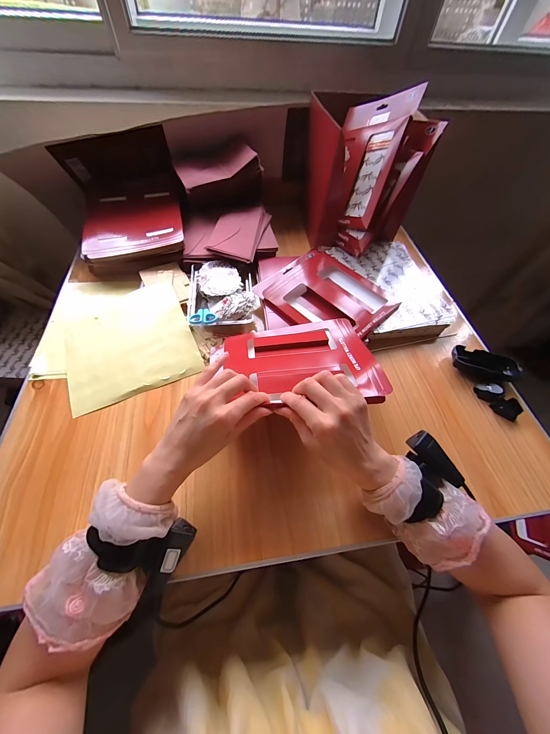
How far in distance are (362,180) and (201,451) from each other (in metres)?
0.59

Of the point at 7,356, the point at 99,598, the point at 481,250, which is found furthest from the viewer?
the point at 481,250

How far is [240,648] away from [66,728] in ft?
0.73

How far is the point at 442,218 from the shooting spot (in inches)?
57.45

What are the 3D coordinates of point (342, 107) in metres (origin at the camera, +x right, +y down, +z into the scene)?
(0.149, -0.576, 0.590)

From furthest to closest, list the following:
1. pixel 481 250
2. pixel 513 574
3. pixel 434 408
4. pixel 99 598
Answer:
1. pixel 481 250
2. pixel 434 408
3. pixel 513 574
4. pixel 99 598

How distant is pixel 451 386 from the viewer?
477 mm

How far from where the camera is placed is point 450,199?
137.9 centimetres

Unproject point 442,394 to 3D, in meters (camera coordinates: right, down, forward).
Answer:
(0.295, 0.048, 0.466)

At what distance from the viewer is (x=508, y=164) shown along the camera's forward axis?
107.6 cm

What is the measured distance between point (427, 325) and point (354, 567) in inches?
18.89

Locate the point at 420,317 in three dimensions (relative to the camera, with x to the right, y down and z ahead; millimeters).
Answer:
(287, -98, 521)

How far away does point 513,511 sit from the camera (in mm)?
368

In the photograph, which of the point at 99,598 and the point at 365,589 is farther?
the point at 365,589

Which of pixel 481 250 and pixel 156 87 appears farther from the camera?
pixel 481 250

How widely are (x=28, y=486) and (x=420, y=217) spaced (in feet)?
6.54

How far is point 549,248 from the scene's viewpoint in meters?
1.07

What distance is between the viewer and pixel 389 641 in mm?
385

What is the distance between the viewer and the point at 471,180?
1.24 metres

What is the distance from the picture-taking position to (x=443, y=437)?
0.42 meters

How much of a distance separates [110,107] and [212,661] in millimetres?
1047

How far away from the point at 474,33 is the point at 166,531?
4.804 ft
